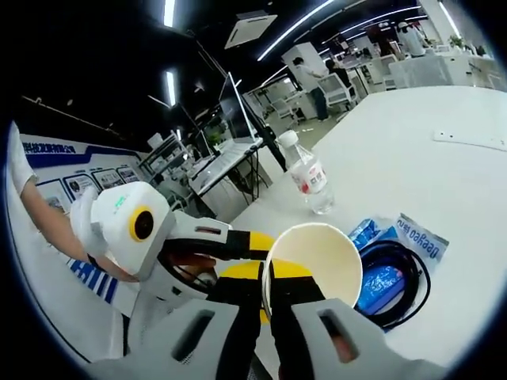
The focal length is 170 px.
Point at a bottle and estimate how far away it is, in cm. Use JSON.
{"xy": [305, 168], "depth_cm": 27.3}
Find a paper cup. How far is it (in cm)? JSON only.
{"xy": [319, 247], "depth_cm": 11.0}
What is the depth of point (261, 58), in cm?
412.8
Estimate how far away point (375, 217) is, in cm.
20.5
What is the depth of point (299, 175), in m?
0.283
